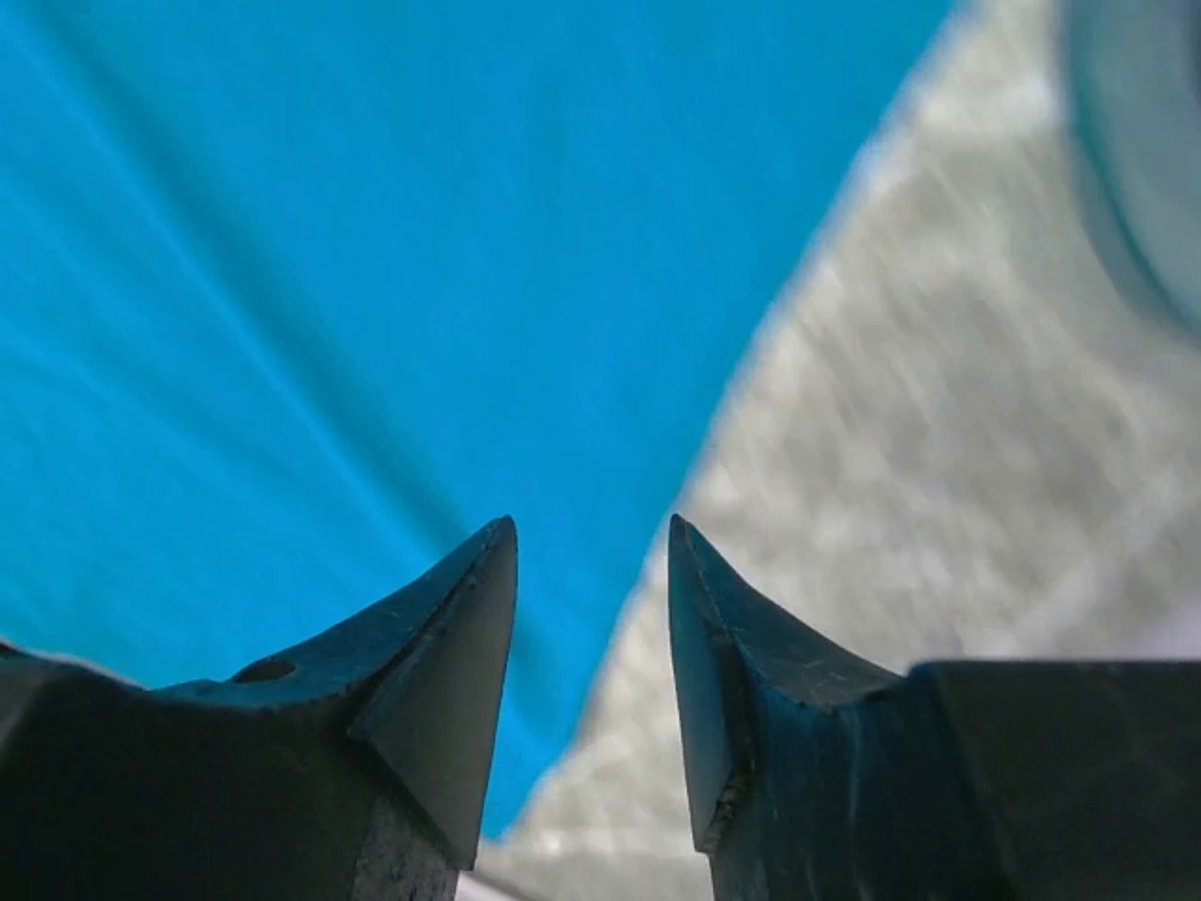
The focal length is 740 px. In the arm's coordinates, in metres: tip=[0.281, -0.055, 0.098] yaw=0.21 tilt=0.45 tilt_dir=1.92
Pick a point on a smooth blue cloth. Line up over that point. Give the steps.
Smooth blue cloth: at (372, 276)
Where the gripper would land: (619, 386)
Gap right in the image ≈ -0.074 m
Gap up in the image ≈ 0.033 m
Image right, in the arm's axes = (cos(yaw), sin(yaw)) = (cos(0.21), sin(0.21)) = (0.978, 0.208)
Image up, in the arm's axes = (-sin(yaw), cos(yaw)) = (-0.208, 0.978)
Move = gap right · image right + gap up · image up = -0.074 · (0.978, 0.208) + 0.033 · (-0.208, 0.978) = (-0.079, 0.017) m
Target = tip + move = (0.281, -0.055) + (-0.079, 0.017) = (0.202, -0.038) m
Distance to move = √((-0.079)² + 0.017²) = 0.081 m
Lined up before the move (within 0.02 m)? 0.081 ≥ 0.02, so no
